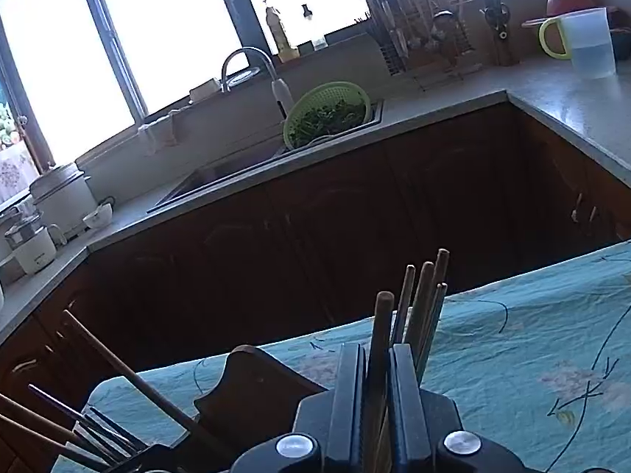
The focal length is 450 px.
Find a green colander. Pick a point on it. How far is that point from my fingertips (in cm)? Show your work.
Where the fingertips would meet: at (373, 363), depth ≈ 12.9 cm
Green colander: at (328, 112), depth ≈ 136.4 cm
Ahead = object depth - fingertip depth = 136.4 - 12.9 = 123.5 cm
Right of the fingertips ≈ -12.9 cm
Down from the fingertips ≈ -43.0 cm
Total distance = √(ahead² + right² + down²) = √(123.5² + (-12.9)² + (-43.0)²) = 131.4 cm
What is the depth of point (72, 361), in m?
1.092
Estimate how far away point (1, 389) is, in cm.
80.8
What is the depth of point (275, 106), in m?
1.581
